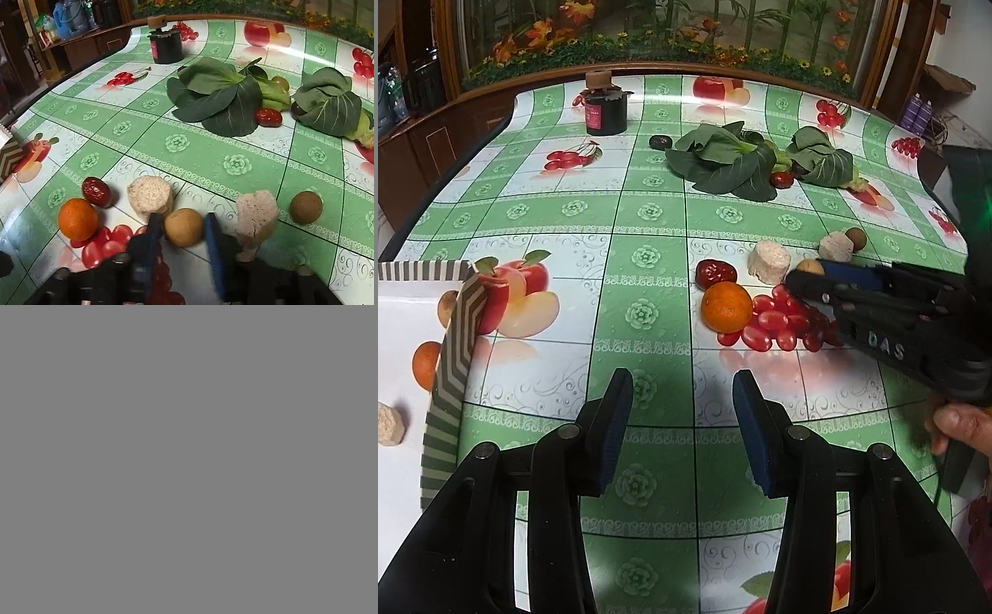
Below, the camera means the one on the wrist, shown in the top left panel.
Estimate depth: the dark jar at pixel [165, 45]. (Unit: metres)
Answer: about 0.312 metres
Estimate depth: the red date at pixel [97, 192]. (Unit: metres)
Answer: about 0.133 metres
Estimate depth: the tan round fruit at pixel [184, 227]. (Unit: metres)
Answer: about 0.107 metres
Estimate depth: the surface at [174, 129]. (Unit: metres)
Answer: about 0.200 metres
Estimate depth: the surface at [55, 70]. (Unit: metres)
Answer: about 1.631 metres
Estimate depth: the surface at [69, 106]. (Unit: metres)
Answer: about 0.275 metres
